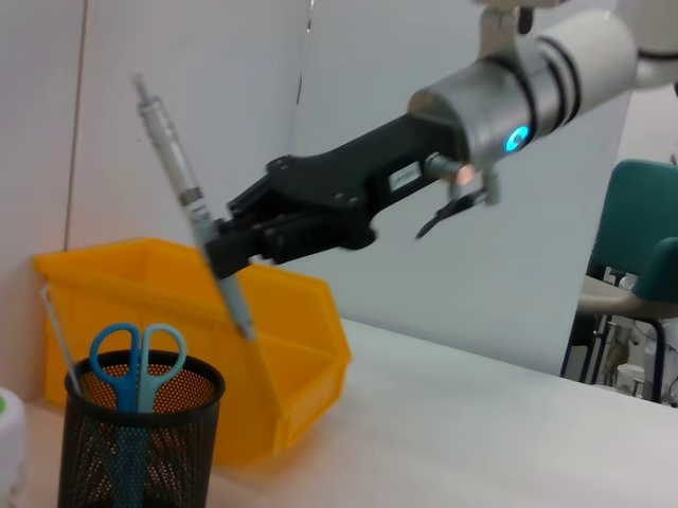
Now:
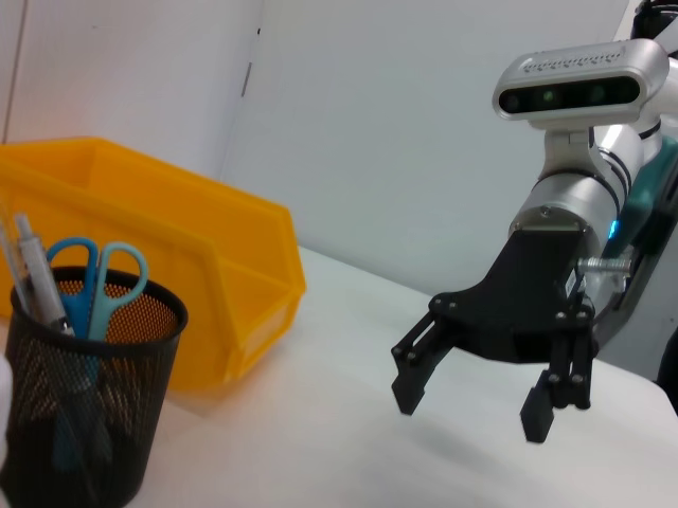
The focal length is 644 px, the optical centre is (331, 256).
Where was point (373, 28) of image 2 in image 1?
[398, 107]
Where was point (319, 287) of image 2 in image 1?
[372, 358]
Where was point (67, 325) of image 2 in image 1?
[116, 406]
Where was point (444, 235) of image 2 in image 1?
[494, 295]
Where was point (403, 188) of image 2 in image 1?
[446, 253]
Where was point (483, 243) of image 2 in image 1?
[535, 299]
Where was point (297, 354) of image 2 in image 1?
[350, 424]
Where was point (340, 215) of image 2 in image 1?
[388, 286]
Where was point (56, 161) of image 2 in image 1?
[112, 262]
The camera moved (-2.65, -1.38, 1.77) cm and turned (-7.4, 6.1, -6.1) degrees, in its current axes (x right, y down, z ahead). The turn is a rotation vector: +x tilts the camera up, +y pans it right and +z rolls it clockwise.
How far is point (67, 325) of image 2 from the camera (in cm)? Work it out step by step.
In image 1: (116, 406)
Lens distortion: small
Corrected for the turn = (116, 406) rotated by (7.4, -6.1, 6.1) degrees = (31, 297)
Disparity in x = 31 - 67 = -36 px
Pixels from centre = 31 - 331 = -300 px
Depth = (focal length * move right - pixels from centre * move ahead) / disparity = (644 * (-2.65) - (-300) * 1.77) / (-36) = (-1706.6 - (-531)) / (-36) = -1175.6 / (-36) = 32.7 cm
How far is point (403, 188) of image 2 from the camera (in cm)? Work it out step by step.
In image 1: (446, 253)
Lens distortion: small
Corrected for the turn = (446, 253) rotated by (7.4, -6.1, 6.1) degrees = (381, 179)
Disparity in x = 381 - 403 = -22 px
Pixels from centre = 381 - 331 = 50 px
Depth = (focal length * move right - pixels from centre * move ahead) / disparity = (644 * (-2.65) - 50 * 1.77) / (-22) = (-1706.6 - 88.5) / (-22) = -1795.1 / (-22) = 81.6 cm
